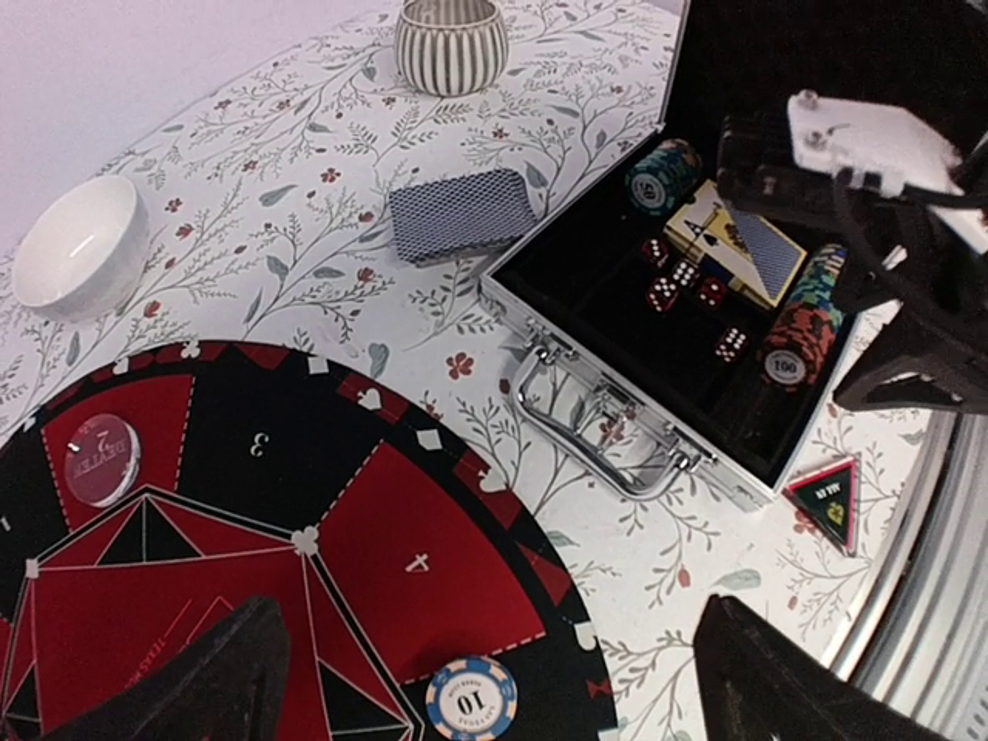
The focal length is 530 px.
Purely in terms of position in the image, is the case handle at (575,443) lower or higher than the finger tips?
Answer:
The case handle at (575,443) is higher in the image.
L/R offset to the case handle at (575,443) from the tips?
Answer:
Approximately 4.4 cm right.
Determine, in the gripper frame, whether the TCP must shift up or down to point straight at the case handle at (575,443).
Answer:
Move down.
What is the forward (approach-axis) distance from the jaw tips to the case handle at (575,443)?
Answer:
It's 16.8 cm.
